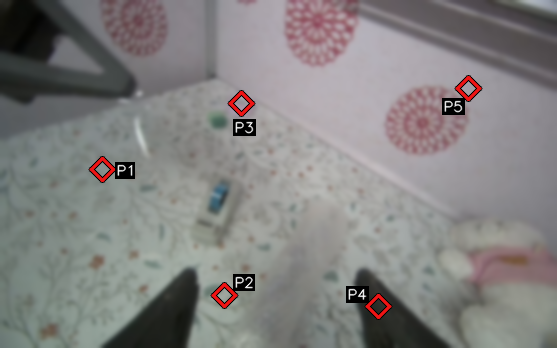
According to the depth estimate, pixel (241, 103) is 63.2 cm from the camera.
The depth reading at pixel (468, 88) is 43.5 cm.
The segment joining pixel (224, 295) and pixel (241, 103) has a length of 50.8 cm.
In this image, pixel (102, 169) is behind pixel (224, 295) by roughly 9.7 cm.
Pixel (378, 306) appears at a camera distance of 7.5 cm.
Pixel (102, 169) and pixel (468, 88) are 80.6 cm apart.
